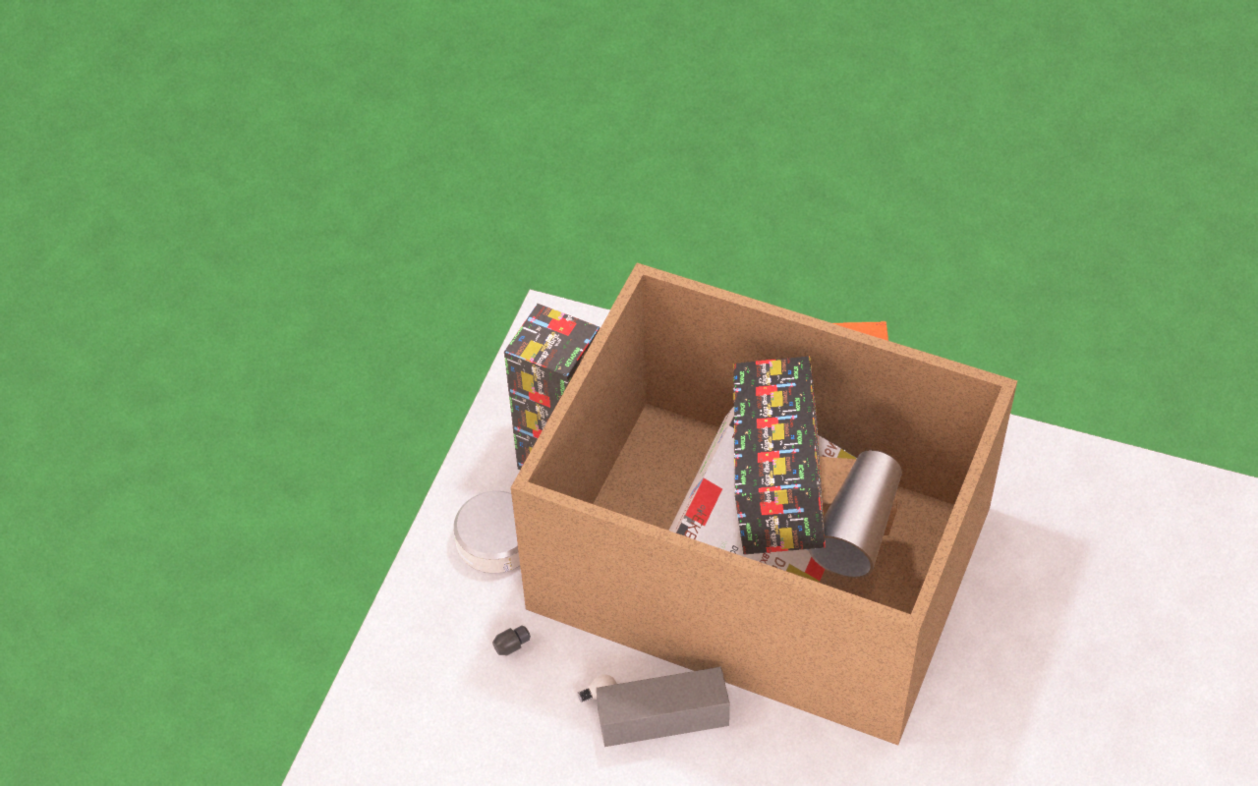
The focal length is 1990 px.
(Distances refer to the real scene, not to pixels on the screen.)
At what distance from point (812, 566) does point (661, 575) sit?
0.192 meters

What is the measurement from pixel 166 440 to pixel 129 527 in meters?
0.171

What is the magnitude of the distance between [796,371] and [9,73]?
2.325 m

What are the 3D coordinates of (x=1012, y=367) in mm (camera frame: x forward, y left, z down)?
(3283, -634, -41)

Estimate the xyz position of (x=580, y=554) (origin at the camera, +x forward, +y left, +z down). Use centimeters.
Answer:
(189.8, 4.7, 15.5)

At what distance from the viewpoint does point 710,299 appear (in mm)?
1997

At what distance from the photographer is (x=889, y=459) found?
1930mm

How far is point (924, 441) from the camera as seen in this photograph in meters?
2.031

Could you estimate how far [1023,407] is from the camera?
10.609ft

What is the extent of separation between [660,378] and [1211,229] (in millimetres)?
1666

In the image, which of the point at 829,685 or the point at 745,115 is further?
the point at 745,115

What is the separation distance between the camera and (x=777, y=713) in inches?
76.85

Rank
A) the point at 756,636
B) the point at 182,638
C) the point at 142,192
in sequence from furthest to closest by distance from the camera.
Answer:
the point at 142,192
the point at 182,638
the point at 756,636

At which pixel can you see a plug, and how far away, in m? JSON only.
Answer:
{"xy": [510, 640], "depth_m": 1.984}

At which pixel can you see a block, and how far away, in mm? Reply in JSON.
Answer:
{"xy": [662, 706], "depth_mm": 1907}

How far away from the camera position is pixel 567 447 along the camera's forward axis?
194.9 cm

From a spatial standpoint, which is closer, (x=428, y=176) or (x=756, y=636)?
(x=756, y=636)

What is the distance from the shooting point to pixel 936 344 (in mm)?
3317

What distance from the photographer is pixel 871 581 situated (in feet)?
6.688
